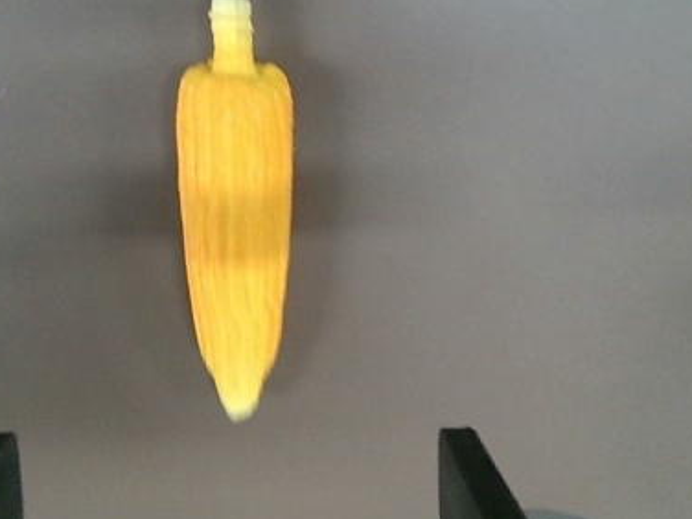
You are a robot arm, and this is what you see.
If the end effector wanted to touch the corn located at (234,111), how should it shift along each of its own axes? left 6 millimetres, up 72 millimetres and forward 142 millimetres
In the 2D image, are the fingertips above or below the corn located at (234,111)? below
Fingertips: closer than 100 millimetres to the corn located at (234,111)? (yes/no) no
